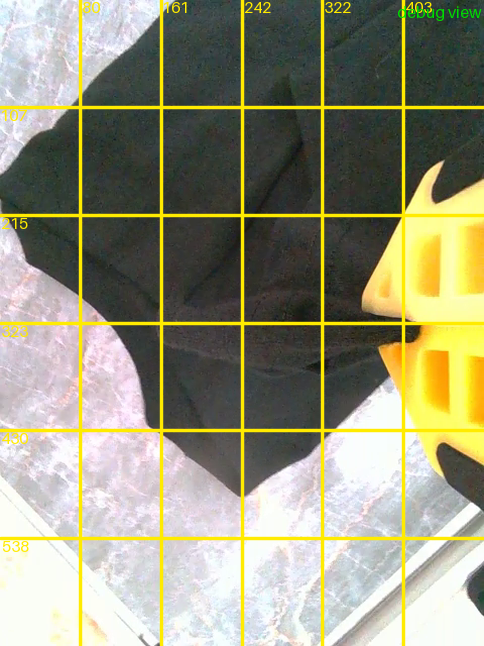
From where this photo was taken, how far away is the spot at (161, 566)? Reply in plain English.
The spot at (161, 566) appears at a camera distance of 23.8 cm.
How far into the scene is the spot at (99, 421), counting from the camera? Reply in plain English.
The estimated depth of the spot at (99, 421) from the camera is 23.8 cm.
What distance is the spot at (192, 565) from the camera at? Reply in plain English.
Relative to the camera, the spot at (192, 565) sits at a depth of 23.7 cm.
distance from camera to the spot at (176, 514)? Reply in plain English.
Looking through the camera, the spot at (176, 514) is about 23.7 cm away.
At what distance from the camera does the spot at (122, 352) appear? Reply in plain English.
The spot at (122, 352) has a depth from the camera of 23.7 cm.
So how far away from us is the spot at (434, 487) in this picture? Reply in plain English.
The distance from the camera to the spot at (434, 487) is 22.8 cm.
